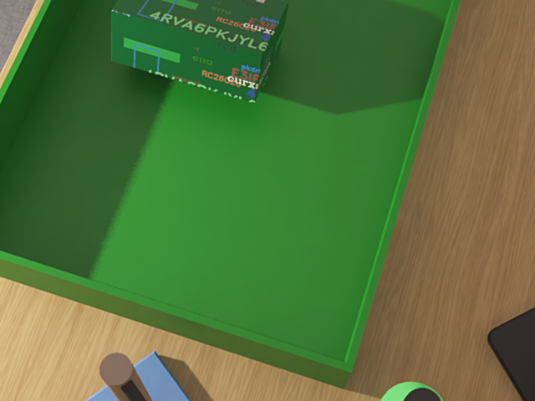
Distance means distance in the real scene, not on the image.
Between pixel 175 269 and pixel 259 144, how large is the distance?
0.159 m

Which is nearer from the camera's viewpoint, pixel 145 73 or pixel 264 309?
pixel 264 309

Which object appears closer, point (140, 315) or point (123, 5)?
point (140, 315)

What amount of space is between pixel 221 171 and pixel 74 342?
0.223 metres

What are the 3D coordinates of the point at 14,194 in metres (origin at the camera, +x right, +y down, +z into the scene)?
(-0.254, -0.006, 0.932)

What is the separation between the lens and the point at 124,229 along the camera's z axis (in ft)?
3.018

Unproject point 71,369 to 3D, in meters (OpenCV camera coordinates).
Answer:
(-0.184, 0.159, 0.869)

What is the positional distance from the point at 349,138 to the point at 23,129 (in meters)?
0.338

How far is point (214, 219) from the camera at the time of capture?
92.5 cm

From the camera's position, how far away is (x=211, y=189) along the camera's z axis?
36.92 inches

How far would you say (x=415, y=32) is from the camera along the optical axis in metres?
1.012

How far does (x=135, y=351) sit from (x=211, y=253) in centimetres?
12.0

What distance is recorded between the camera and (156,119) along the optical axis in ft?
3.171

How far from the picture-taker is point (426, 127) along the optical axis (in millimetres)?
972

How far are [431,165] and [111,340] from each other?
0.367 meters

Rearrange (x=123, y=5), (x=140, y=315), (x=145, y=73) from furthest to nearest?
(x=145, y=73)
(x=123, y=5)
(x=140, y=315)

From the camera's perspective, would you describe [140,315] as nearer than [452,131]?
Yes

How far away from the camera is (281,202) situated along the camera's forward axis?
93.3cm

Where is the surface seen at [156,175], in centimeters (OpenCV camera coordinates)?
(-11.3, -2.5, 94.2)

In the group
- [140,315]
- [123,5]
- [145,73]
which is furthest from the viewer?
[145,73]

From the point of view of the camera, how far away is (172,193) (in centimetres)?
93.5

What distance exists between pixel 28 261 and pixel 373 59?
1.386ft

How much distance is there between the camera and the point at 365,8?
102.3cm
